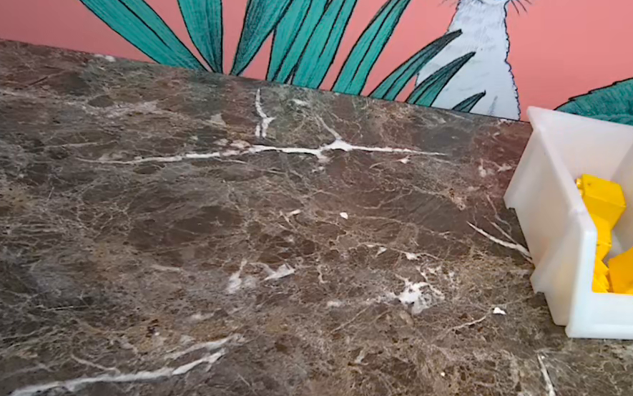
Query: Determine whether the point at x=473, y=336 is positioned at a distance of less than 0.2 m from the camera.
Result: no
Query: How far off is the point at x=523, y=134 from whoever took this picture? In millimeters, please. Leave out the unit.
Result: 499
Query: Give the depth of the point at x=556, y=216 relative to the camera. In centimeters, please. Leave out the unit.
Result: 31.8
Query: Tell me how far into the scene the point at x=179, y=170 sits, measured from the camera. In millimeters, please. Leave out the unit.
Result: 395
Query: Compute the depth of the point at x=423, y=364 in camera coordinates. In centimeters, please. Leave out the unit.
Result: 28.7
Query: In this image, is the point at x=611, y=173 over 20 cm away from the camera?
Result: yes
